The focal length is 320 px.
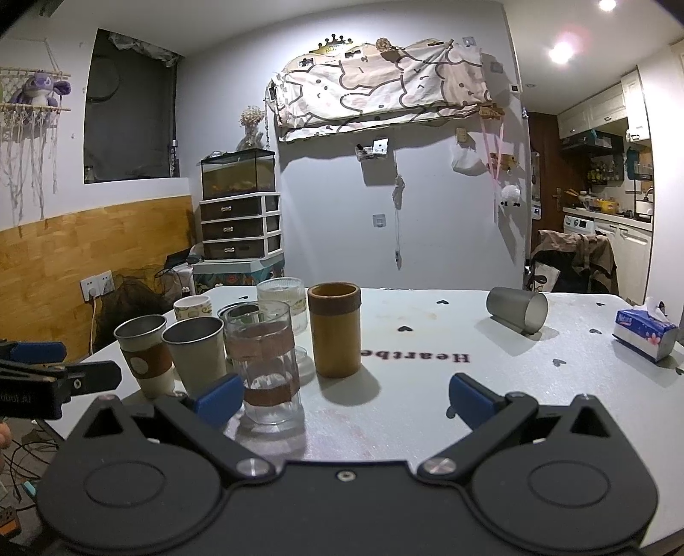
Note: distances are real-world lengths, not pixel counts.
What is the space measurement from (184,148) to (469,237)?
5.042ft

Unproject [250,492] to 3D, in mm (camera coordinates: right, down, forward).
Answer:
(-18, 36, 48)

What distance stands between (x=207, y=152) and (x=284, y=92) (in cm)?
52.2

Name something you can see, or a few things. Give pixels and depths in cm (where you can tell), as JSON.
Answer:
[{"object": "tall brown cup", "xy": [334, 336], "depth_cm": 41.8}, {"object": "tissue pack", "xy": [645, 334]}]

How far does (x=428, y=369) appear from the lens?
440 mm

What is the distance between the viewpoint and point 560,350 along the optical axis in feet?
1.451

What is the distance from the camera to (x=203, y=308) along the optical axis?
463 mm

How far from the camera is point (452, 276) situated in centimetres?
134.6

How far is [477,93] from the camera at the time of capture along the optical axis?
3.344ft

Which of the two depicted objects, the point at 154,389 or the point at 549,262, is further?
the point at 549,262

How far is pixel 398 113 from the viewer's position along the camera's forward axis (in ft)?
3.779

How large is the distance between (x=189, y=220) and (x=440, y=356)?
1.544m

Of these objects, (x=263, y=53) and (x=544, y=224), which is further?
(x=544, y=224)

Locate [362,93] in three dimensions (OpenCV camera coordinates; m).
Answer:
(0.056, -0.870, 1.159)

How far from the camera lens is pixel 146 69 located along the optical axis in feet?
3.625

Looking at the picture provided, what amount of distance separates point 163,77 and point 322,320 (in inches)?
71.42

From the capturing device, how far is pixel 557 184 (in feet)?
8.833
